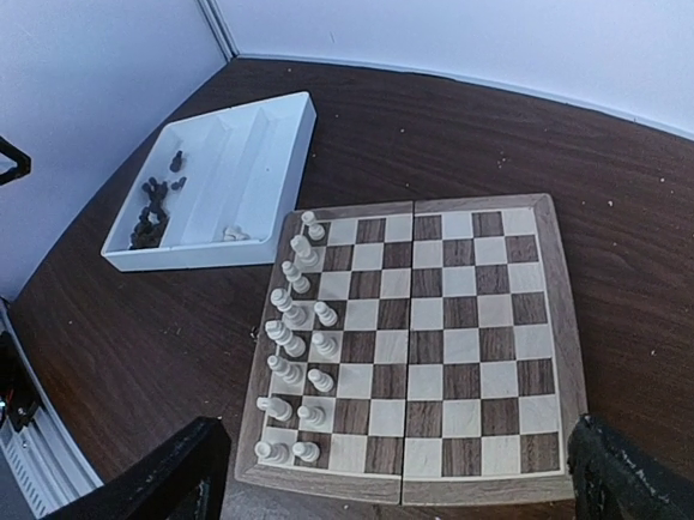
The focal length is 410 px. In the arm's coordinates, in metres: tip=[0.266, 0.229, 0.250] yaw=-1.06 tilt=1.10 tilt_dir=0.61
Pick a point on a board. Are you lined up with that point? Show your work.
Board: pixel (457, 400)
Where the gripper would land, going straight down: (451, 482)
Error right in the picture ≈ 0.008 m
Error up in the picture ≈ 0.064 m
Picture right, in the arm's axes = (cos(yaw), sin(yaw)) = (cos(-1.06), sin(-1.06)) = (0.489, -0.872)
Picture up, in the arm's axes = (-sin(yaw), cos(yaw)) = (0.872, 0.489)
Move = error right × picture right + error up × picture up = 0.008 × (0.489, -0.872) + 0.064 × (0.872, 0.489) = (0.060, 0.024) m
Goal = tip + move = (0.266, 0.229) + (0.060, 0.024) = (0.326, 0.253) m
Length of the move = √(0.060² + 0.024²) = 0.065 m
Lined up (within 0.02 m)? 0.065 ≥ 0.02, so no
